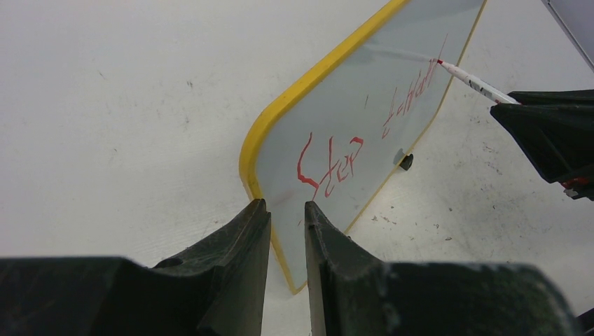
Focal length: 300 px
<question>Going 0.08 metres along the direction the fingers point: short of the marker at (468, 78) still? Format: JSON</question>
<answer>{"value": true}</answer>
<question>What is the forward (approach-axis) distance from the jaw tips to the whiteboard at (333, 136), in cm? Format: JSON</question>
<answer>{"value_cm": 5.4}</answer>
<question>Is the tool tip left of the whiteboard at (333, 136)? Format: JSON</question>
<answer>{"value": true}</answer>
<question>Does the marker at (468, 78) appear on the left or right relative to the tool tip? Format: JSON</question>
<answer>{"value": "right"}</answer>
